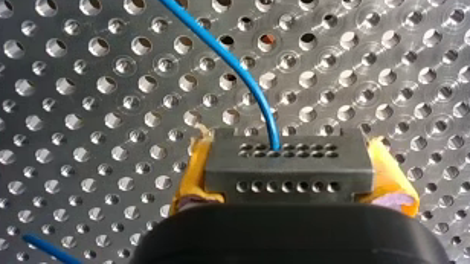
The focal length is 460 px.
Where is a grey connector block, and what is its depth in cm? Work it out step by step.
Pixel: (318, 171)
Edges: (206, 165), (371, 165)
Size in pixels = 371 - 206 = 165 px
Actual size ≈ 4.1 cm
Distance = focal length × actual size / size in pixels = 460 × 4.1 / 165 = 11.4 cm
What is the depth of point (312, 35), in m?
0.222
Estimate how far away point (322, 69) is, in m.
0.229
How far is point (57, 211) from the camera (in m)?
0.264
